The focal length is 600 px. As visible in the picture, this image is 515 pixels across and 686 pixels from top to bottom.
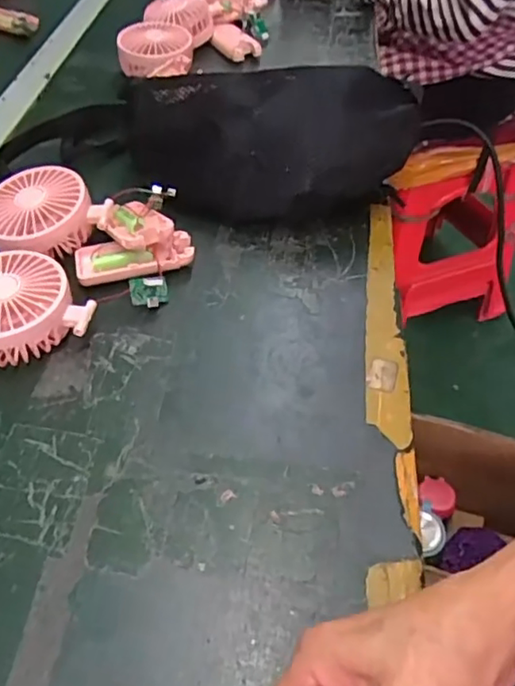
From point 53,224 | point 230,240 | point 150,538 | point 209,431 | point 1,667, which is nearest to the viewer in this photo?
point 1,667

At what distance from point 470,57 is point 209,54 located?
1.379 ft

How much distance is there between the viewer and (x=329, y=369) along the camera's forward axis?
426 mm

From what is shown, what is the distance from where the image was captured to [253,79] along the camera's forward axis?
52.3cm

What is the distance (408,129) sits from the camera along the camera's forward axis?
0.492 metres

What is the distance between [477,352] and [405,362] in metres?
0.974

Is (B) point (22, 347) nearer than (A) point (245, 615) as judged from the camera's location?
No

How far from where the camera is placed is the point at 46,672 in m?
0.300

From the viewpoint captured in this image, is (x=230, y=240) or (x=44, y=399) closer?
(x=44, y=399)

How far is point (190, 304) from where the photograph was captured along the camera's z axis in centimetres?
46.6

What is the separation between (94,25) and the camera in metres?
0.815

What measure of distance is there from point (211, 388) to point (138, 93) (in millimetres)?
316

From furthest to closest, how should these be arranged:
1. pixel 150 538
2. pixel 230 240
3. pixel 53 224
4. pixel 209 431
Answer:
pixel 230 240 > pixel 53 224 > pixel 209 431 > pixel 150 538

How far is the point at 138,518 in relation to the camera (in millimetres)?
354

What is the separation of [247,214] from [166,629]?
327 mm

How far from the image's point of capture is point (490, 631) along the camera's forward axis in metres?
0.246

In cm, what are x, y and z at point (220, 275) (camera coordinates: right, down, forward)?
(-3.0, -5.5, 48.8)

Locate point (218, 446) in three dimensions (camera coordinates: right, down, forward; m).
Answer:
(-0.025, 0.066, 0.386)

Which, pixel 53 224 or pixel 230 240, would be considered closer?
pixel 53 224

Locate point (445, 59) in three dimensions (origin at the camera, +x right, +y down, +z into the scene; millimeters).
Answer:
(281, -425, 897)

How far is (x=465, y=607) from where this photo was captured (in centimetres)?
25.1

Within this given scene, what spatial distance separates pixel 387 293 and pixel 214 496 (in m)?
0.211
